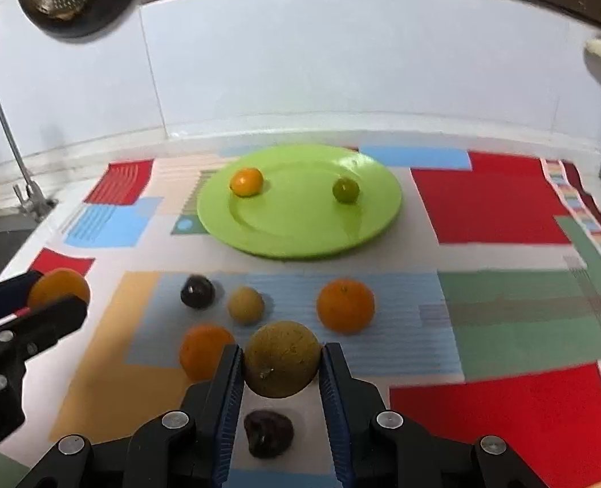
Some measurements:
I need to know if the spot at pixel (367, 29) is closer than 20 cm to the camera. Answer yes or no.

no

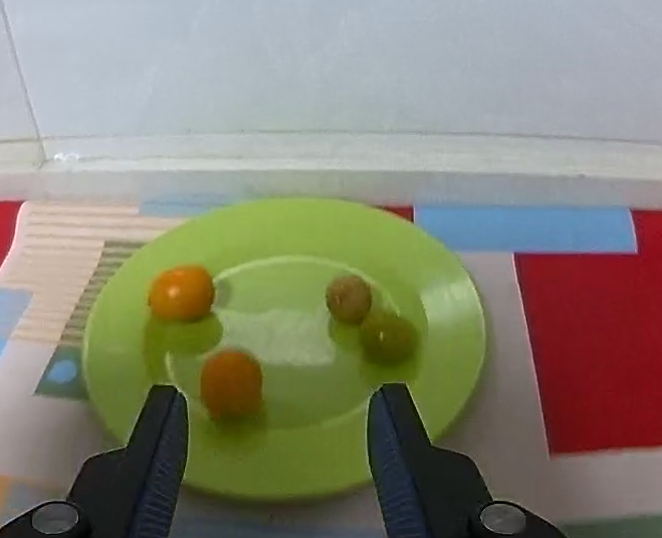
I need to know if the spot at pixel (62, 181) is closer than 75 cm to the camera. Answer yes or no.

yes

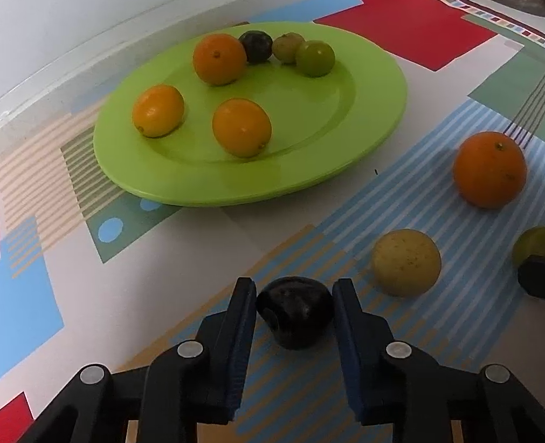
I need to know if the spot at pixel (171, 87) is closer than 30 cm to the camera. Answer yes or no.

yes

